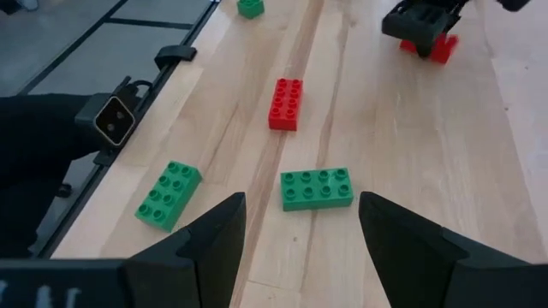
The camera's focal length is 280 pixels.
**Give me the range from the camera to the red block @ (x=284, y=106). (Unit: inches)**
12.2 inches

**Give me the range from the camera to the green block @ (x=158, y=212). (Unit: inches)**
9.8 inches

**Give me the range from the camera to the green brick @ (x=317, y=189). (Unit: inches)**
9.8 inches

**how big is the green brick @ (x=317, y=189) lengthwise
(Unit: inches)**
2.4 inches

